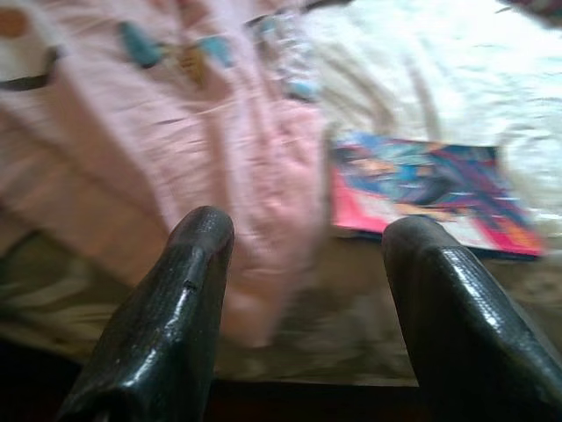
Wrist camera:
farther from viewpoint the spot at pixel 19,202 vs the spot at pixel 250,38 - The spot at pixel 250,38
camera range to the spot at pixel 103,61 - 32.4 cm
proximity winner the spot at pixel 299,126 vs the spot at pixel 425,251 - The spot at pixel 425,251
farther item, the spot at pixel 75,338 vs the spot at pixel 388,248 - The spot at pixel 75,338
